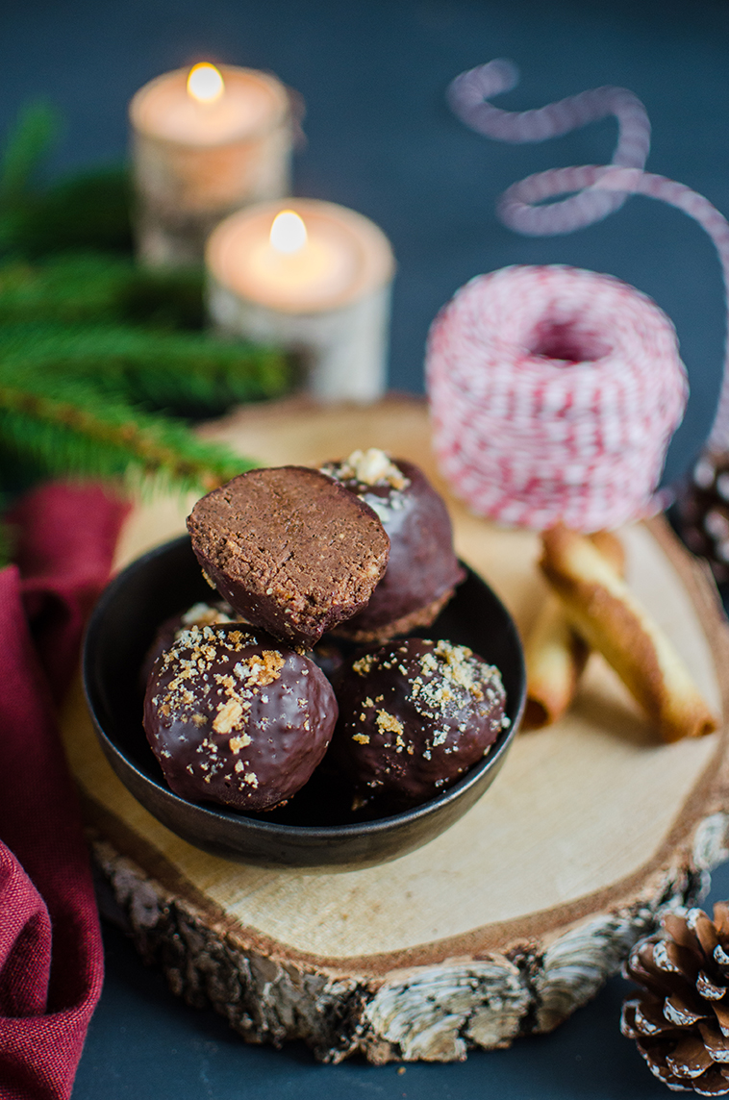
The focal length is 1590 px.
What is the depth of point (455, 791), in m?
0.33
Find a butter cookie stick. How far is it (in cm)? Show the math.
Position in the image: (623, 634)
Endpoints: (546, 533), (700, 735)
Size in the image = √((700 − 546)² + (735 − 533)²) = 254 px
Actual size ≈ 6.4 cm
Distance from the camera = focal length × actual size / size in the image = 1590 × 6.4 / 254 = 40.1 cm
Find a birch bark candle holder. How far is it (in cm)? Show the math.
Position in the image: (307, 291)
Endpoints: (235, 214), (384, 388)
Size in the image = √((384 − 235)² + (388 − 214)²) = 229 px
Actual size ≈ 7.4 cm
Distance from the camera = focal length × actual size / size in the image = 1590 × 7.4 / 229 = 51.4 cm
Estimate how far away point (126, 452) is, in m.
0.42
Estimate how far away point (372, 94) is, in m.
0.73
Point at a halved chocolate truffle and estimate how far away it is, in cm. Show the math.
Position in the image: (290, 550)
Endpoints: (193, 511), (376, 583)
Size in the image = √((376 − 193)² + (583 − 511)²) = 197 px
Actual size ≈ 4.0 cm
Distance from the camera = focal length × actual size / size in the image = 1590 × 4.0 / 197 = 32.3 cm
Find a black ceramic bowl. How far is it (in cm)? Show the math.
Position in the image: (298, 819)
Endpoints: (84, 681), (492, 777)
Size in the image = √((492 − 84)² + (777 − 681)²) = 419 px
Actual size ≈ 9.3 cm
Distance from the camera = focal length × actual size / size in the image = 1590 × 9.3 / 419 = 35.3 cm
